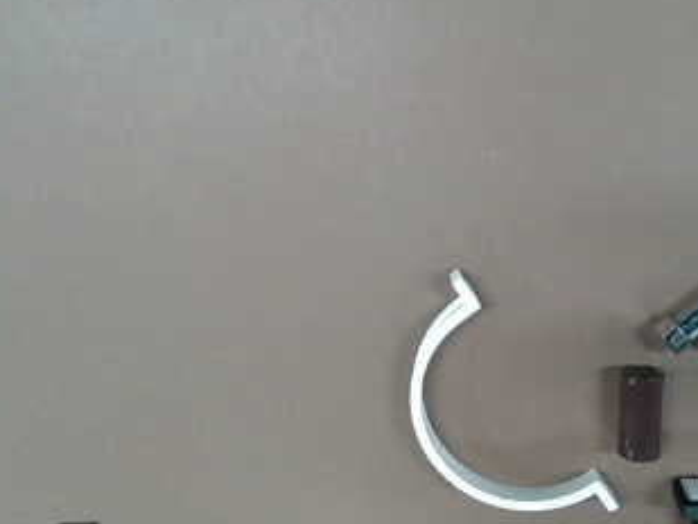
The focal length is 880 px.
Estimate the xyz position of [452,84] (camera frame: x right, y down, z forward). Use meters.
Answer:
(0.070, -0.119, 0.584)

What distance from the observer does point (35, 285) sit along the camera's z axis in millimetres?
649

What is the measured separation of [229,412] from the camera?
25.48 inches

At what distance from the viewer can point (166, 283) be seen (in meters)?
0.64

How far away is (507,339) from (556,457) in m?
0.09

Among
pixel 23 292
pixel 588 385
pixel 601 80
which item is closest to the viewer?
pixel 601 80

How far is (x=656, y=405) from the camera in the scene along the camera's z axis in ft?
1.91

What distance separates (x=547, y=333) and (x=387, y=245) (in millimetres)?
128

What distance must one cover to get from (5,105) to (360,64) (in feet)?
0.82

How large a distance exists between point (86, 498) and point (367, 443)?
0.713 ft

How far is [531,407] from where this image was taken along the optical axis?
2.022 ft

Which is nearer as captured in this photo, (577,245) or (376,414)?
(577,245)

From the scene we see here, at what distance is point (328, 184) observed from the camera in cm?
60.7

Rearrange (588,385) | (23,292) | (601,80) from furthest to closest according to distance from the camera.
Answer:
(23,292) > (588,385) > (601,80)

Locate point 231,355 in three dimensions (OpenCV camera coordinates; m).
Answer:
(-0.083, 0.067, 0.639)

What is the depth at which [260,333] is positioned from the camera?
0.63 metres

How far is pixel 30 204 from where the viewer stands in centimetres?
63.8

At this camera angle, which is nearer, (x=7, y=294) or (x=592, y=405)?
(x=592, y=405)

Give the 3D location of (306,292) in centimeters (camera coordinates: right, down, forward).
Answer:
(-2.9, 2.1, 62.3)

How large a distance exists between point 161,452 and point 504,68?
14.62 inches

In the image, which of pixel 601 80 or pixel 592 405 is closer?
pixel 601 80

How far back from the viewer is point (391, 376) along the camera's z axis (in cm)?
62.6

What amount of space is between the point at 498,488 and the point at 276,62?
33.5cm
